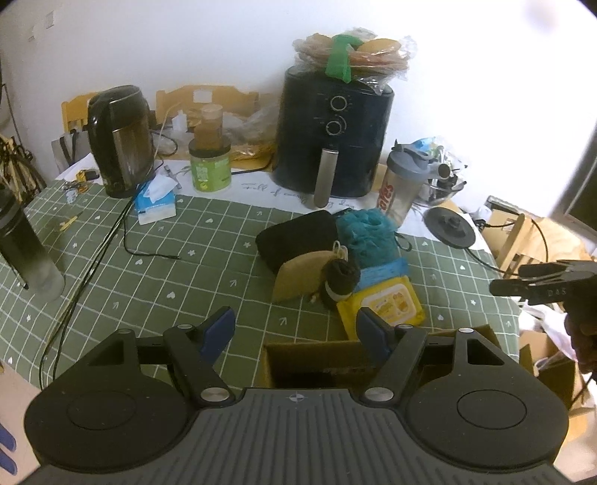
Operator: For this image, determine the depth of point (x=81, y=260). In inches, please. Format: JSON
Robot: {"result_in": 16.6}
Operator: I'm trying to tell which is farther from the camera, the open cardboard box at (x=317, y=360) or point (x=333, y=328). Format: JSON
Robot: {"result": "point (x=333, y=328)"}
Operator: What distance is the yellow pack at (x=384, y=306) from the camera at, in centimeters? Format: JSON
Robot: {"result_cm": 39.2}
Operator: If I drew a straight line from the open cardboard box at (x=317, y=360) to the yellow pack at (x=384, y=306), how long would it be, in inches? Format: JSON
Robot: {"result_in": 7.5}
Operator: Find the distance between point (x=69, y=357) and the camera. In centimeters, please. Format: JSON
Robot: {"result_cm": 29.7}
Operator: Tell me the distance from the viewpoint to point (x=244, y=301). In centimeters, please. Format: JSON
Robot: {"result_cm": 42.2}
